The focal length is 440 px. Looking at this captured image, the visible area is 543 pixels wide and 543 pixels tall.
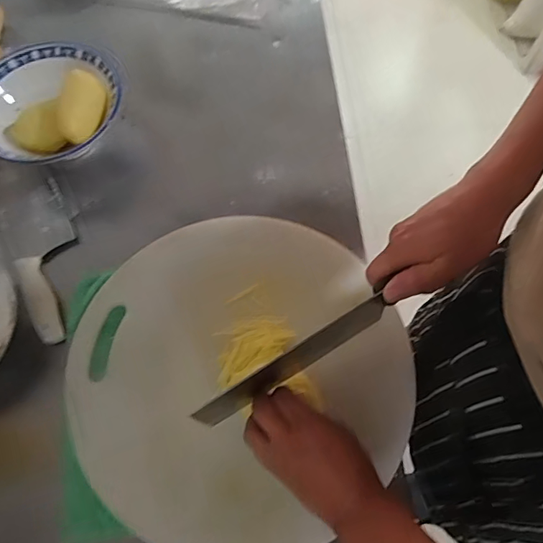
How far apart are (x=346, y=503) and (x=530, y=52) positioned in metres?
2.059

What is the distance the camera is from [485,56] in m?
1.857

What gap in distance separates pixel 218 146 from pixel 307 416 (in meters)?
0.411

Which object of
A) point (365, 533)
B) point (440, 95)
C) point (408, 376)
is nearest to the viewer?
point (365, 533)

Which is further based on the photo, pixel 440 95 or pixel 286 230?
pixel 440 95

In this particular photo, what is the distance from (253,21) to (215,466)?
668mm

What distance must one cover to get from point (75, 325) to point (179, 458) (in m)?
0.209

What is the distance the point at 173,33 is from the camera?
0.697 m

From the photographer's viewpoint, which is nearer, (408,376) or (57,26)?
(408,376)

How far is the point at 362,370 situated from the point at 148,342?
0.237 m

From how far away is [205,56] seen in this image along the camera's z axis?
69.0cm

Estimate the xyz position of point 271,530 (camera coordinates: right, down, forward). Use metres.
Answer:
(-0.001, 0.238, 0.393)

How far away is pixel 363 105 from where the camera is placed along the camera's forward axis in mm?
1818

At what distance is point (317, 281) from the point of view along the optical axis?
519 mm

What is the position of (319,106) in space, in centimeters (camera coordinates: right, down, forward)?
(7.1, -24.8, 66.8)

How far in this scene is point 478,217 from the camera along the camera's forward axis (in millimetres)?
352

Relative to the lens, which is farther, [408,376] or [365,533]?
[408,376]

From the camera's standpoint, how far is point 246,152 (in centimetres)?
63.4

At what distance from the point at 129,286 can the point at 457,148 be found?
5.370 feet

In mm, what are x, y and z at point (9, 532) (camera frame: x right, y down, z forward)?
(-291, 290, 466)

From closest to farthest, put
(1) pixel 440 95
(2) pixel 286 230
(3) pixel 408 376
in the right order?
(3) pixel 408 376 < (2) pixel 286 230 < (1) pixel 440 95

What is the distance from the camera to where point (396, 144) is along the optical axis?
1793 millimetres

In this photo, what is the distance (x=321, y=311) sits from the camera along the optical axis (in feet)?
1.640
